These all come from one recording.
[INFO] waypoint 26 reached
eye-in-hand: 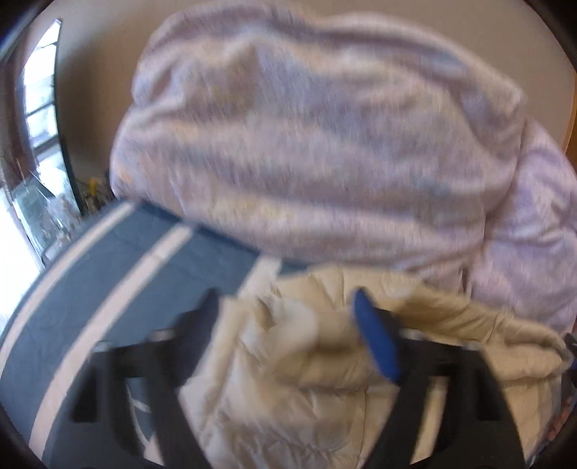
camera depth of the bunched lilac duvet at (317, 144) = 0.23 m.
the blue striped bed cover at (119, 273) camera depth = 0.21 m.
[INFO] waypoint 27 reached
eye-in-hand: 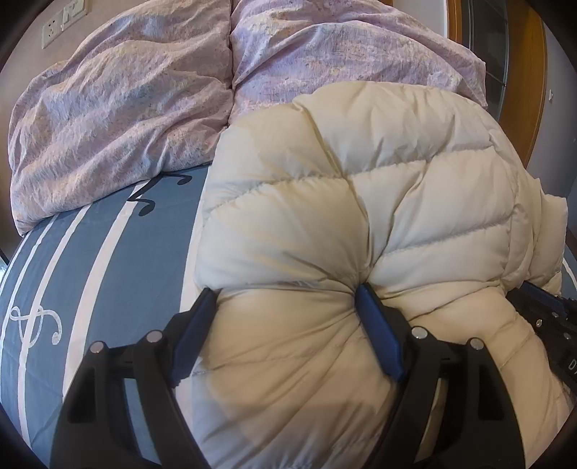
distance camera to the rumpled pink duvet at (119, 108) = 0.22 m.
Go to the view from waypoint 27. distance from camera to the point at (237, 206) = 0.10 m.
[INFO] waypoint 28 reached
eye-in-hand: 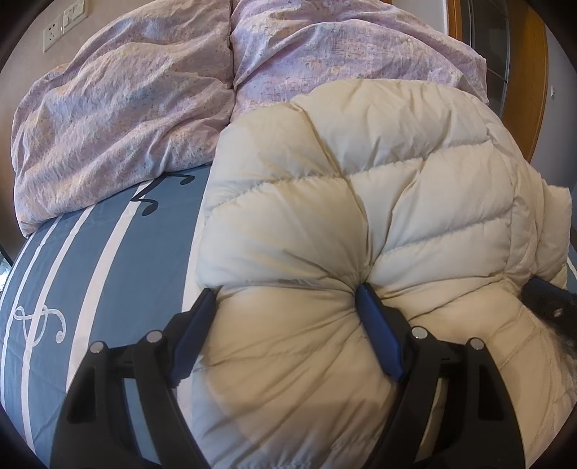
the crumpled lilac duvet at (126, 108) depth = 0.23 m.
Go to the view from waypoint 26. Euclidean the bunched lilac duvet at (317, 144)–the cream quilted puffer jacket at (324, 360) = 0.21 m.
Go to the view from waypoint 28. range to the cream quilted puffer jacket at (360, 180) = 0.10 m.
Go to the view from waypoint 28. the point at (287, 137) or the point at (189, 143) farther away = The point at (189, 143).
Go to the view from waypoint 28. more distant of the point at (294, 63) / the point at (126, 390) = The point at (294, 63).
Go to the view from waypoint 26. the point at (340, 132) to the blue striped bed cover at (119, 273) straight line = 0.31 m.
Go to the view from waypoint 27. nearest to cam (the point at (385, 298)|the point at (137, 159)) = The point at (385, 298).
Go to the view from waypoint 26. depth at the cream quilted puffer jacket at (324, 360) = 0.14 m.
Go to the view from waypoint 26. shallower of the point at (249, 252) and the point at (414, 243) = The point at (414, 243).
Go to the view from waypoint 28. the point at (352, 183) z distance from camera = 0.10 m.
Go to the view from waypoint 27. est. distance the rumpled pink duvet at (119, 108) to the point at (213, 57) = 0.16 m.
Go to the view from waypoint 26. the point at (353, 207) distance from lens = 0.25 m.
